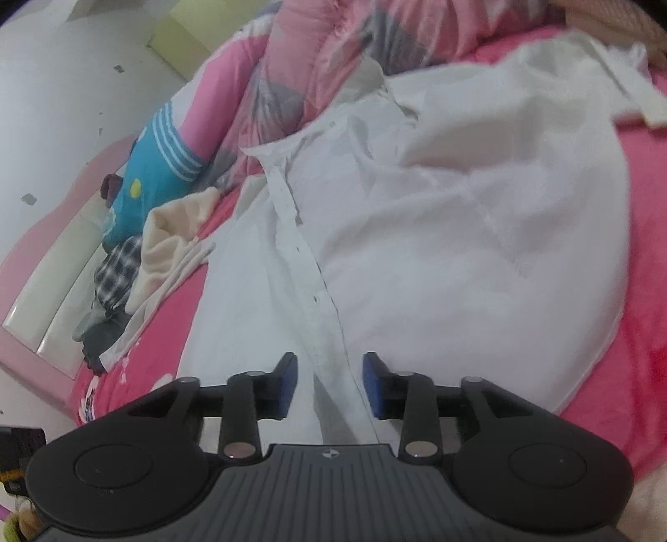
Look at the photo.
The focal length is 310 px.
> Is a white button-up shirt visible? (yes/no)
Yes
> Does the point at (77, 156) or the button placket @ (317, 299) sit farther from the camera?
The point at (77, 156)
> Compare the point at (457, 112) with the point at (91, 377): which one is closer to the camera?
The point at (457, 112)
